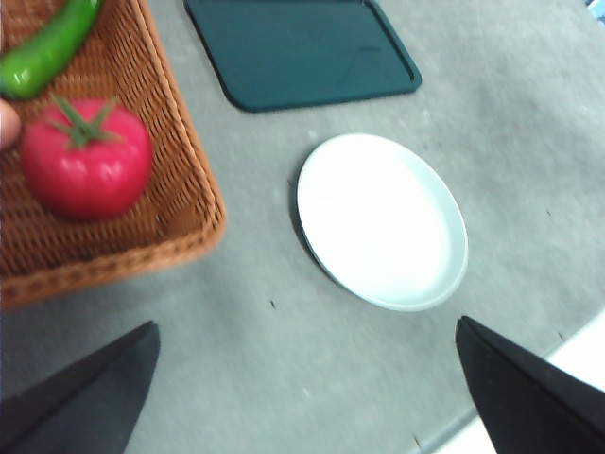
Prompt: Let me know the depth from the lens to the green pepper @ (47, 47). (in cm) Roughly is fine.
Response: 33 centimetres

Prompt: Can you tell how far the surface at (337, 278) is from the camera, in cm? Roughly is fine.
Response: 37 centimetres

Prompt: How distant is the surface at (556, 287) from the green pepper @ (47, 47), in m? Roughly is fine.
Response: 0.55 metres

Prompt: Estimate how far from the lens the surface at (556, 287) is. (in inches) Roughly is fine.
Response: 19 inches

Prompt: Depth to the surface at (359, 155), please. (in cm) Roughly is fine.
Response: 46 centimetres

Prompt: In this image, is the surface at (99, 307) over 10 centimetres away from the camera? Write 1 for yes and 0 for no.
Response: 1

